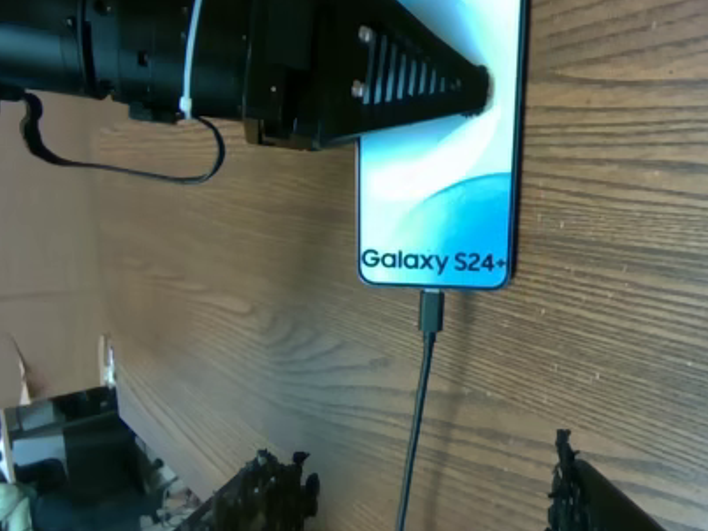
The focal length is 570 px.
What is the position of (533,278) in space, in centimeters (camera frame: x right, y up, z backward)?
(8.7, -0.6, -26.6)

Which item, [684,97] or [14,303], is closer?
[684,97]

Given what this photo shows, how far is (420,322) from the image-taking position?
11.91 inches

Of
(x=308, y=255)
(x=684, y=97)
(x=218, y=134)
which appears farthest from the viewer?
(x=218, y=134)

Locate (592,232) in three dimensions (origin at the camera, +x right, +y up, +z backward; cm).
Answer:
(10.4, 1.4, -23.8)

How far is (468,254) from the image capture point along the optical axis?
28.0 centimetres

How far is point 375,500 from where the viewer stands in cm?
39.6

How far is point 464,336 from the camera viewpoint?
308 mm

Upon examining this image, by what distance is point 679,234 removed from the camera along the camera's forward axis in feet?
0.680

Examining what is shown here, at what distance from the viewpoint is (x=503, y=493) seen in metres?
0.299

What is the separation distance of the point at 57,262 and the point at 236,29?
2.415ft

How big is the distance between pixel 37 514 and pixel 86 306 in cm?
285.1

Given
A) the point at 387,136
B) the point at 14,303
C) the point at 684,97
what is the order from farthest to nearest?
1. the point at 14,303
2. the point at 387,136
3. the point at 684,97

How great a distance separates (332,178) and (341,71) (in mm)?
166

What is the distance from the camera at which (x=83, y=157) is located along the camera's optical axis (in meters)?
0.860

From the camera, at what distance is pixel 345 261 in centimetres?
38.9

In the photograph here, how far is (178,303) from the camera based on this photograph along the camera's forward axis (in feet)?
2.134

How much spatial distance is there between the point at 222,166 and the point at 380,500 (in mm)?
311

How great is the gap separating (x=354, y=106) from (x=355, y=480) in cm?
28.5

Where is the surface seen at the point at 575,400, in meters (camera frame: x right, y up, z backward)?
(0.104, -0.063, -0.254)

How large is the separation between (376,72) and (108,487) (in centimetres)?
357.7

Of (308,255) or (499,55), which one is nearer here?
(499,55)

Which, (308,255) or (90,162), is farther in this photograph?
(90,162)
